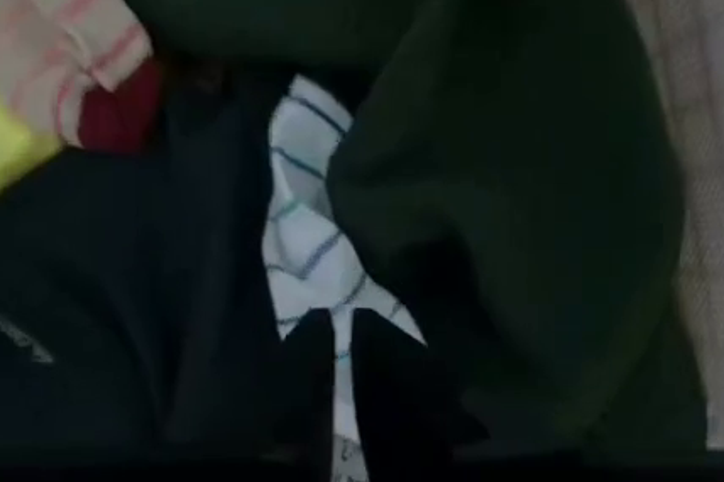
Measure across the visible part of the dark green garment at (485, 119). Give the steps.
Physical size ≈ 11.4 cm
Edges: (345, 229), (626, 9)
Apparent size = √((626 − 345)² + (229 − 9)²) = 357 px
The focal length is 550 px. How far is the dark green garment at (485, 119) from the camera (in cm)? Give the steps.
Depth = focal length × physical size ÷ apparent size = 550 × 11.4 ÷ 357 = 17.6 cm
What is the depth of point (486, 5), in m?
0.17
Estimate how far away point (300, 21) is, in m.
0.20
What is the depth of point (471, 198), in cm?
18.1
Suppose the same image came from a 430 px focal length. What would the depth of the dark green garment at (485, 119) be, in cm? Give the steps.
Depth = focal length × physical size ÷ apparent size = 430 × 11.4 ÷ 357 = 13.7 cm
